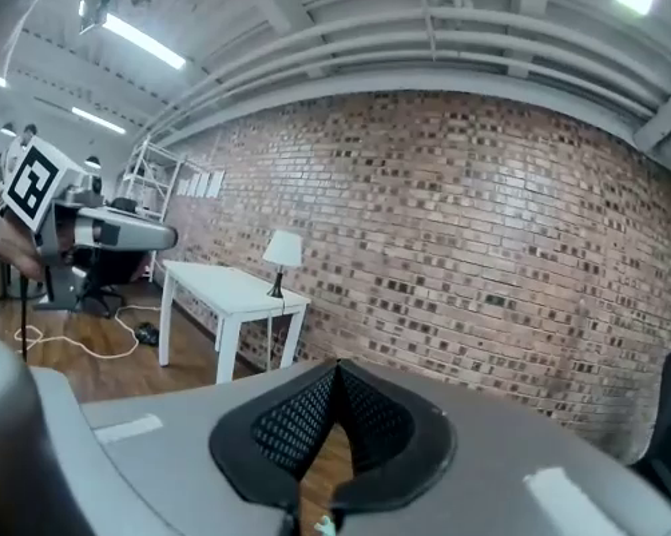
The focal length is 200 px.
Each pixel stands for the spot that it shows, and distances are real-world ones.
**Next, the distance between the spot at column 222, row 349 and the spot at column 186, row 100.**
3.23m

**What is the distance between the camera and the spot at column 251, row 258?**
1.53m

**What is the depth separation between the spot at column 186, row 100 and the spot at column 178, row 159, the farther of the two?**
0.43m

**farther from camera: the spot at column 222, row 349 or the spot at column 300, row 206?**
The spot at column 300, row 206

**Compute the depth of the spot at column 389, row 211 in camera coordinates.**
1.12m

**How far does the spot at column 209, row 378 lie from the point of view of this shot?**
1.18m

